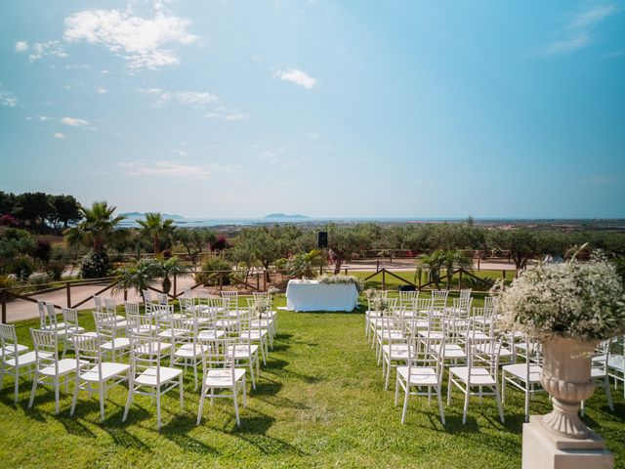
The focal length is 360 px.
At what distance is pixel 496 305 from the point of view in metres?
2.95

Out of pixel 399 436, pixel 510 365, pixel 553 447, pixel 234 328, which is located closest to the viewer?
pixel 553 447

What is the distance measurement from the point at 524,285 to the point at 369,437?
2.53 meters

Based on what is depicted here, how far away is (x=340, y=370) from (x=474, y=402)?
212 centimetres

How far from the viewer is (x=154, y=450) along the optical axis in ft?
12.5

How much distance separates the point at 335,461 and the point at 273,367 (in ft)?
9.55

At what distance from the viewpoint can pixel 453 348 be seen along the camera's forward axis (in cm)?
565

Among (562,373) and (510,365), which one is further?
(510,365)

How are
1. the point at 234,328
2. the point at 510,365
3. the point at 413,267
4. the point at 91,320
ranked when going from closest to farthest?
the point at 510,365 < the point at 234,328 < the point at 91,320 < the point at 413,267

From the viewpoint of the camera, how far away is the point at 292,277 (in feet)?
47.7

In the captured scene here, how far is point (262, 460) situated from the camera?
12.0 feet

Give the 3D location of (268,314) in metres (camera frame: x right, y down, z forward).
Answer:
(-0.94, 1.68, 7.70)

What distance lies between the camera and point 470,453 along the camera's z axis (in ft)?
12.2

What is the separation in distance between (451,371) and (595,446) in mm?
2608

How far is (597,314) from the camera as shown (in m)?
2.30

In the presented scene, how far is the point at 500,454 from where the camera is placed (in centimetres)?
369

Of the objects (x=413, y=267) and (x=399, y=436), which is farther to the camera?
(x=413, y=267)

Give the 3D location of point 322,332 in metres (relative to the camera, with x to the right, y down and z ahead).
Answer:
(0.25, 2.36, 8.75)

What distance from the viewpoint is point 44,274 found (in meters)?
16.4

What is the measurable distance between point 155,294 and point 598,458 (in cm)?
1450

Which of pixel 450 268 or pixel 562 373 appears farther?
pixel 450 268

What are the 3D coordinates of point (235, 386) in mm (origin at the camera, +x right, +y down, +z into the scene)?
(-932, 1845, 4418)

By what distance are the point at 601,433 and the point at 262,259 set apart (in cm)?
1518
